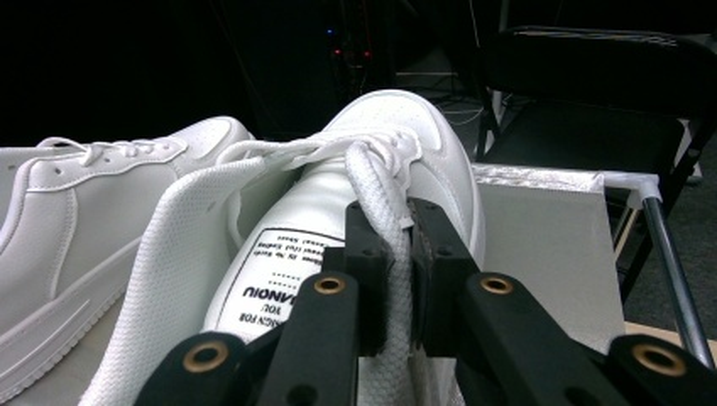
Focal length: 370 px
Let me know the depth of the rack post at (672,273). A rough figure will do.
20 cm
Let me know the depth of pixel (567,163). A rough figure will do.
89 cm
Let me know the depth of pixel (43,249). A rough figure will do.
20 cm
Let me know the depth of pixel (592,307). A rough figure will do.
20 cm
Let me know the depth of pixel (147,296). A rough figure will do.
9 cm
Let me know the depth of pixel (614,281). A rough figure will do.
20 cm
